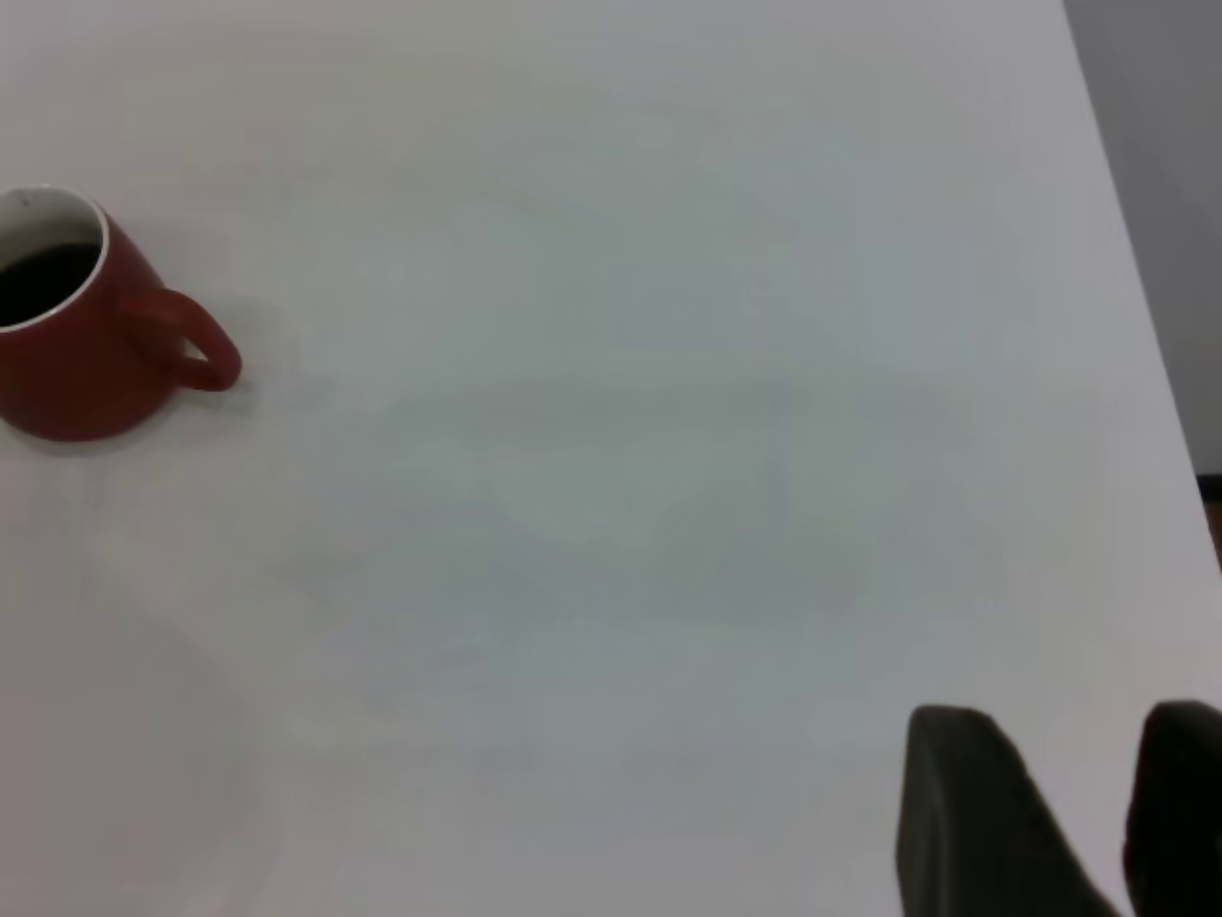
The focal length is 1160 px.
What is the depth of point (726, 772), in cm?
46.5
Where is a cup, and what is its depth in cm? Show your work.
Location: (88, 352)
Edges: (121, 230), (121, 432)
Size in the image = 432 - 230 = 202 px
Physical size ≈ 9.2 cm
Distance from the camera = focal length × physical size / size in the image = 1160 × 9.2 / 202 = 52.8 cm
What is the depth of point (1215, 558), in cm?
51.4
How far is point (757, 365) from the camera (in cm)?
55.7
